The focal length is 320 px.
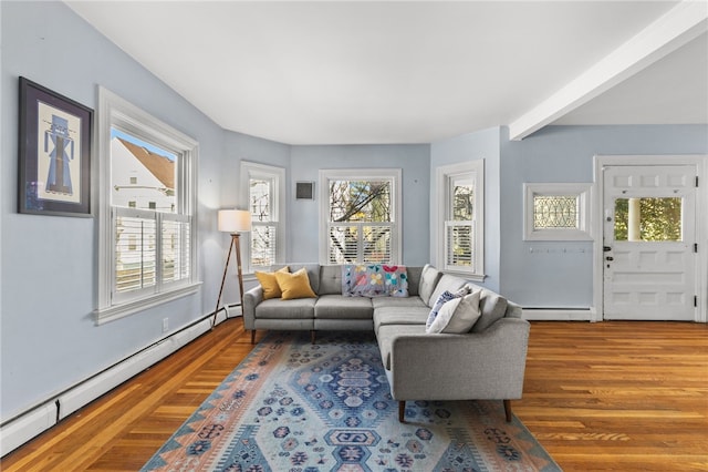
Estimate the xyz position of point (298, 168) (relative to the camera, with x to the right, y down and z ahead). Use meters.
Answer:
(-0.89, -1.07, 5.09)

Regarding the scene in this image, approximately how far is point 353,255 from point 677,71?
162 inches

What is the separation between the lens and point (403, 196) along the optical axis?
5070 mm

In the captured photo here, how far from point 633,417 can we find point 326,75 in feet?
11.2

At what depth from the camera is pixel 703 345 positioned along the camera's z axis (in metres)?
3.37

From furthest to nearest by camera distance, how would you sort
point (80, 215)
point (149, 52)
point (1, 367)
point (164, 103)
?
point (164, 103), point (149, 52), point (80, 215), point (1, 367)

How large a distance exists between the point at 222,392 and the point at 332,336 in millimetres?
1442

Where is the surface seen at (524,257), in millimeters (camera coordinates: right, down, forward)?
(2287, 289, 4270)

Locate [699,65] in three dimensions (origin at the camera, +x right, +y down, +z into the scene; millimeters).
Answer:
(3021, -1484, 2789)

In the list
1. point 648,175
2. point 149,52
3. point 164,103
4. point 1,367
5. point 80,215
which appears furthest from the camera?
point 648,175

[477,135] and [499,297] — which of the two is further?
[477,135]

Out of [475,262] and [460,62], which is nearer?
[460,62]

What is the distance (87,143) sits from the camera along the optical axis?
2.21 metres

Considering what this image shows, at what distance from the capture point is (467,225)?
4.68 m

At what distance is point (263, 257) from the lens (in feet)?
15.8

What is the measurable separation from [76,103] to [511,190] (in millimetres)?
4514

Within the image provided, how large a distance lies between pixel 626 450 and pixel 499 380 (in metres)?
0.70

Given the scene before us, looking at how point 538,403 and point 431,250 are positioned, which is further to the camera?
point 431,250

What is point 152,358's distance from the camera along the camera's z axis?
281 cm

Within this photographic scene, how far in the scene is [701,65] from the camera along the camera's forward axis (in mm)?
2789

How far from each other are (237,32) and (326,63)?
722 millimetres

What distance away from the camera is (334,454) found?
1712 mm

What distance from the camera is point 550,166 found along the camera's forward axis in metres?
4.29
